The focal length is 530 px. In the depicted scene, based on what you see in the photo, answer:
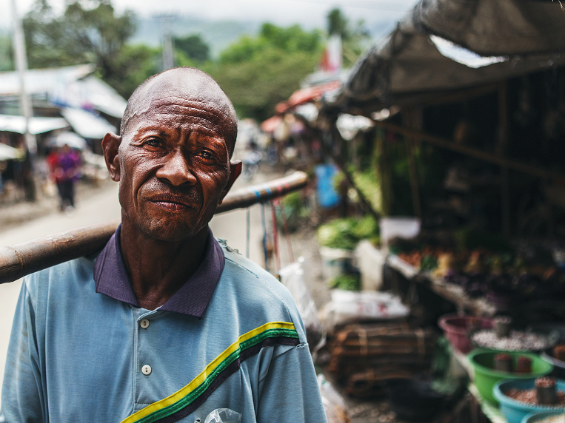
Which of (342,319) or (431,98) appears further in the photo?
(431,98)

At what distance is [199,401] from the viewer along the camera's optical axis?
49.3 inches

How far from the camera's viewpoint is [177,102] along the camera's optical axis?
1.34 metres

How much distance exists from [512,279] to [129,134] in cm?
461

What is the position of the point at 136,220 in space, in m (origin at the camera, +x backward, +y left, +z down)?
(-1.32, 0.37, 0.02)

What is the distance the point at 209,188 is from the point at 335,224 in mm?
8471

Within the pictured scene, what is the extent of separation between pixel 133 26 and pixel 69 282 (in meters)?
46.2

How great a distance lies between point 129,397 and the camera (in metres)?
1.26

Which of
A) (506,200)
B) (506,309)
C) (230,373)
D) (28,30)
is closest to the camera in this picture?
(230,373)

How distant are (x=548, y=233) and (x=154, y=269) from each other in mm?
6398

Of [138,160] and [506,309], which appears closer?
[138,160]

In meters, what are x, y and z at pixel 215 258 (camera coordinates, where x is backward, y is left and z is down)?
(-1.42, 0.18, 0.13)

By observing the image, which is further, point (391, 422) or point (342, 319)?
point (342, 319)

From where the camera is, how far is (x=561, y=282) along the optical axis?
16.2ft

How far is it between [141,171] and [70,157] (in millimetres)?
14330

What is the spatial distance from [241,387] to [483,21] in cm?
201

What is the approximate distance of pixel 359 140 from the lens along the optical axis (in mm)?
12267

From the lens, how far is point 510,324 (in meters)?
4.48

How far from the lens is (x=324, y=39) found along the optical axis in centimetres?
7994

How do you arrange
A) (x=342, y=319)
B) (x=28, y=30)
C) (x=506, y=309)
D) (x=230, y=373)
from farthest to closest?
(x=28, y=30) > (x=342, y=319) > (x=506, y=309) > (x=230, y=373)

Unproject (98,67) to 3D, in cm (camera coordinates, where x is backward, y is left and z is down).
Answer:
(-4317, 1506, -1181)

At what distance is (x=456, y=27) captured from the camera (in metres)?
2.53

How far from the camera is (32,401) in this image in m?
1.35
